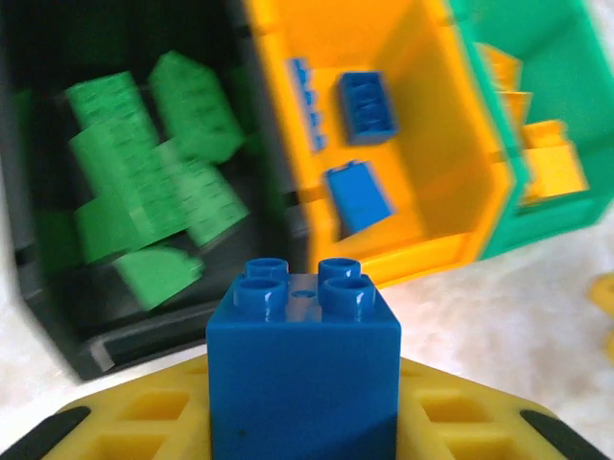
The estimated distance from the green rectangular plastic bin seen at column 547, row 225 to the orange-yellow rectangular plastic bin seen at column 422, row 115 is 11.9cm.
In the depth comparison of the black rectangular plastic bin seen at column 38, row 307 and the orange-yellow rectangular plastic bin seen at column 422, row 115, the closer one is the black rectangular plastic bin.
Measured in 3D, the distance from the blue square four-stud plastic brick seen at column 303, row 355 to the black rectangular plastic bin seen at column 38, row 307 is 13.0cm.
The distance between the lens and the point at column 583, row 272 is 31.4cm.
